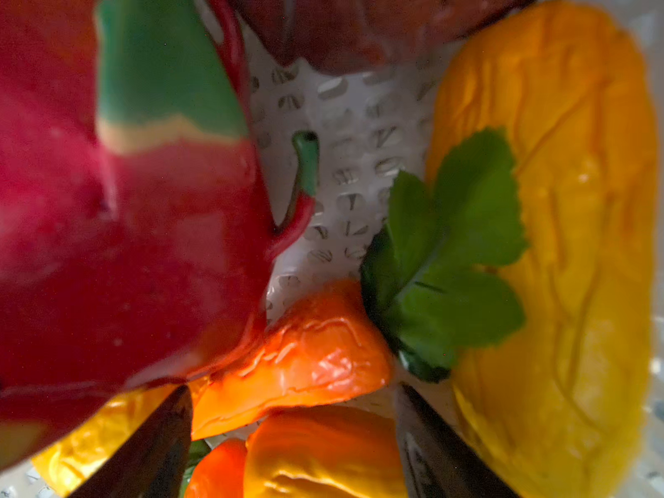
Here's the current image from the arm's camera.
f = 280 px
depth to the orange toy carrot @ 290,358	9.7 centimetres
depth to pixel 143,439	6.1 centimetres
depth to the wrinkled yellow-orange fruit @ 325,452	10.3 centimetres
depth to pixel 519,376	6.8 centimetres
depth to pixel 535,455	6.9 centimetres
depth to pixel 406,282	8.5 centimetres
